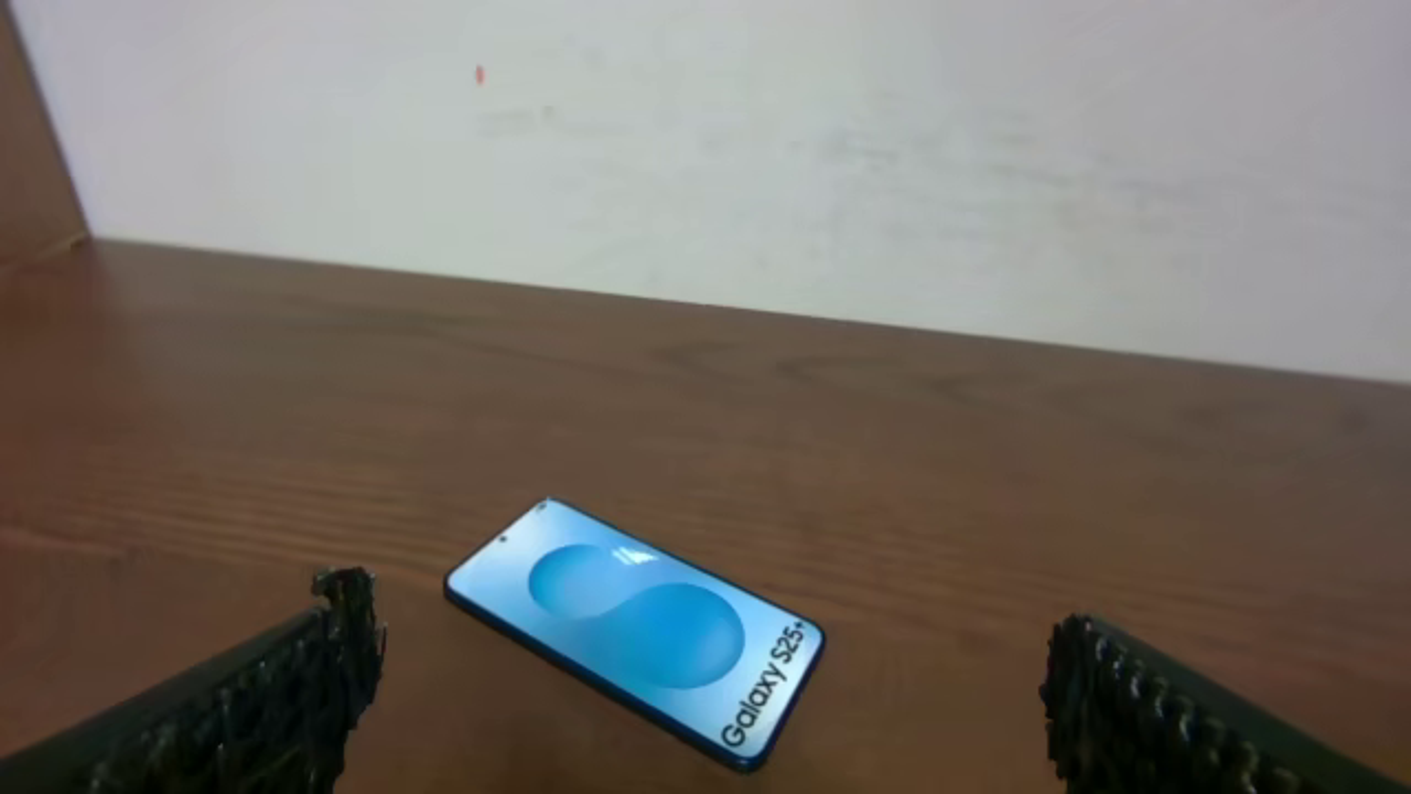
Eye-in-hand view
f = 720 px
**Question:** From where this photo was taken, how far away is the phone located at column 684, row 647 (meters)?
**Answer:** Its depth is about 0.299m.

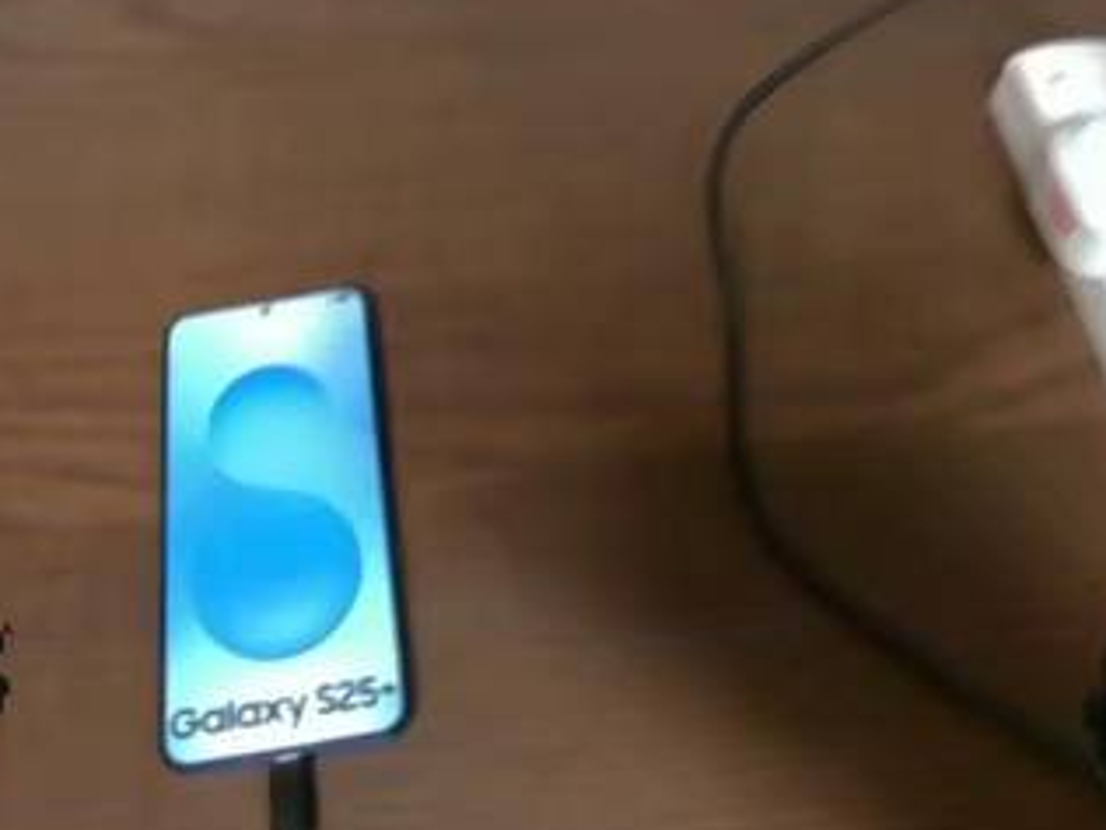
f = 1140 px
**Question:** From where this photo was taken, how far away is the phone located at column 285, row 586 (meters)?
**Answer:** Its depth is about 0.356m.

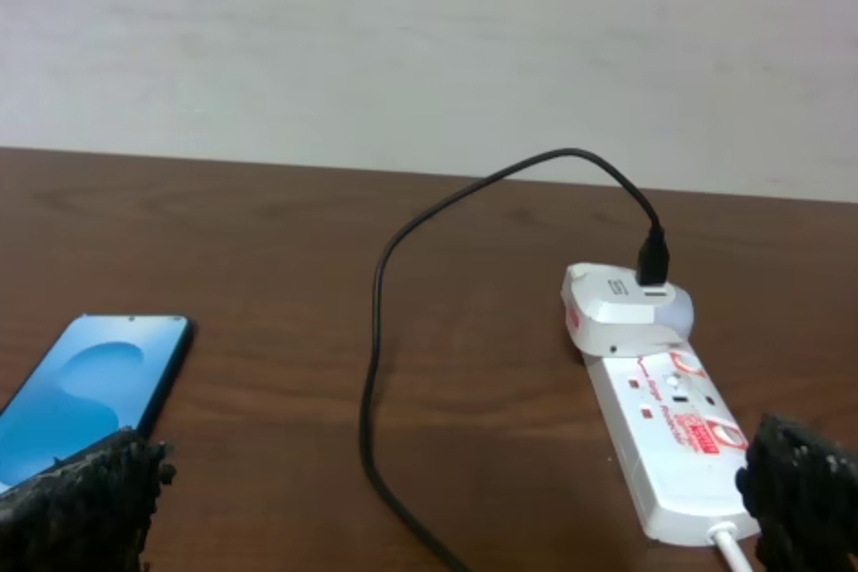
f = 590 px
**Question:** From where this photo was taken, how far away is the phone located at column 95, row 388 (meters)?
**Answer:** Its depth is about 0.317m.

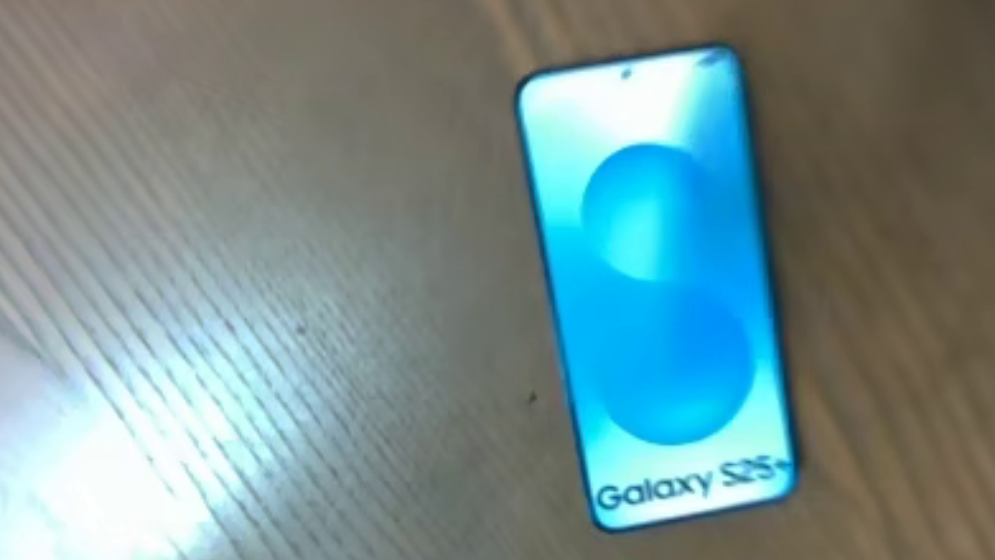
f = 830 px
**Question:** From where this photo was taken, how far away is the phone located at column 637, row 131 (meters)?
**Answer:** Its depth is about 0.278m.

